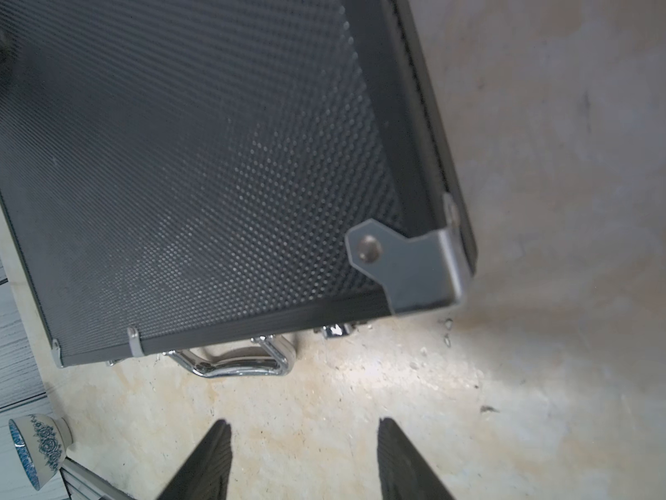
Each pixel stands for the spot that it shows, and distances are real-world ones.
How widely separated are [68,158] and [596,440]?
25.3 centimetres

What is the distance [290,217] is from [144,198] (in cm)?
7.5

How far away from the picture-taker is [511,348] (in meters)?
0.11

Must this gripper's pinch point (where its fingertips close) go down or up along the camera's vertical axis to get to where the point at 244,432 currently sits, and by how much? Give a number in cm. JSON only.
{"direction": "down", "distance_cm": 7.5}

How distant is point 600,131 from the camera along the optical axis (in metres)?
0.09

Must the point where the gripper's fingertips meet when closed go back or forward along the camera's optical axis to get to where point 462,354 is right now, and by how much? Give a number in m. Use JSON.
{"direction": "forward", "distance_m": 0.026}

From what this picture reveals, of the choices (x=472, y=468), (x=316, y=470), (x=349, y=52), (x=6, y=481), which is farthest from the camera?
(x=6, y=481)

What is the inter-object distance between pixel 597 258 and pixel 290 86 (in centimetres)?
10.4

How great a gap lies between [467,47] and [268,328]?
109 mm

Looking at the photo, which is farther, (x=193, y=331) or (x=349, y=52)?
(x=193, y=331)

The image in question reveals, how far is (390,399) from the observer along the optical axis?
13.9 cm

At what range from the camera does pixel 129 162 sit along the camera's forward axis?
0.11 metres

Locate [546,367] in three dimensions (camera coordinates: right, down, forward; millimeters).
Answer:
(76, 39, 106)

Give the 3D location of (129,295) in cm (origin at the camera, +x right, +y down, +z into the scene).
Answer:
(-10.2, 2.1, 13.0)

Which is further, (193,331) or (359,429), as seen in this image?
(359,429)

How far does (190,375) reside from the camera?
22.5 cm

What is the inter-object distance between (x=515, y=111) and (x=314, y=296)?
0.09 meters

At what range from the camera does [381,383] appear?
140 mm

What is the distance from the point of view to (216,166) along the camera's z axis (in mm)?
88

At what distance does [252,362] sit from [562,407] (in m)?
0.15

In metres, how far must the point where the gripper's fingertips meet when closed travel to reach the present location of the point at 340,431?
0.08

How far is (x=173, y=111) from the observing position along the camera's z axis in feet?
0.31

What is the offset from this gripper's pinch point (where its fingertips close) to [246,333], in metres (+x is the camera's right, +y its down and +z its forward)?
(-0.022, -0.027, 0.001)

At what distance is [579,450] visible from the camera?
0.349 ft

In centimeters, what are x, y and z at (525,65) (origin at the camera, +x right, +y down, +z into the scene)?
(5.9, -5.3, 9.4)

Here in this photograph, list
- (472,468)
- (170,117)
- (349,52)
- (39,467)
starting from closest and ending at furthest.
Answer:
(349,52)
(170,117)
(472,468)
(39,467)
